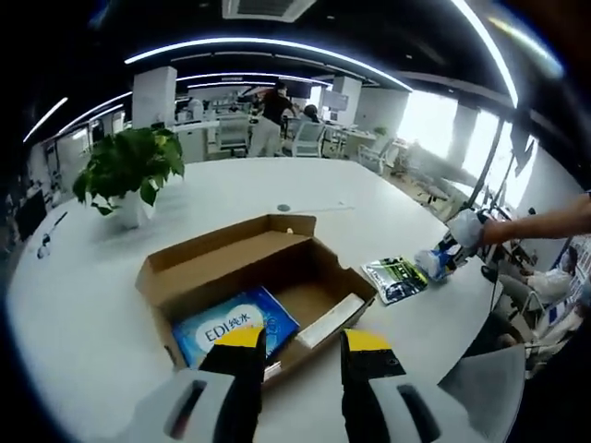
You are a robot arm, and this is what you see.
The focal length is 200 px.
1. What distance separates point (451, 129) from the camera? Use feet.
9 feet
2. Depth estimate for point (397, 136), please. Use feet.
13 feet
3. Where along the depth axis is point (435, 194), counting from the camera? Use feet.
7 feet
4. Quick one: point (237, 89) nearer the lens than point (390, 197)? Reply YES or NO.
NO
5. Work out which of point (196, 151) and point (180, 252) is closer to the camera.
Point (180, 252)
